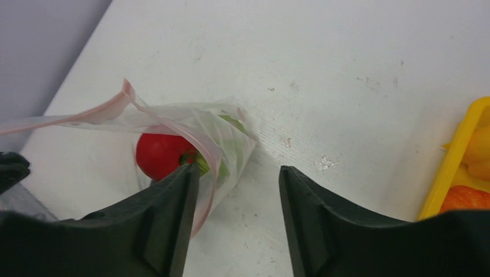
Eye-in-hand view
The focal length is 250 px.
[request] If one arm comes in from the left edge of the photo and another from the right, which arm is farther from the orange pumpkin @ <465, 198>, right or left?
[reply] left
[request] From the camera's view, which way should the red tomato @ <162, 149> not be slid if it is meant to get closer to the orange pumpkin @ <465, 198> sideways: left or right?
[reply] left
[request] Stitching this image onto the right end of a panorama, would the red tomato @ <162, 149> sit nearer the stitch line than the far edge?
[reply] yes
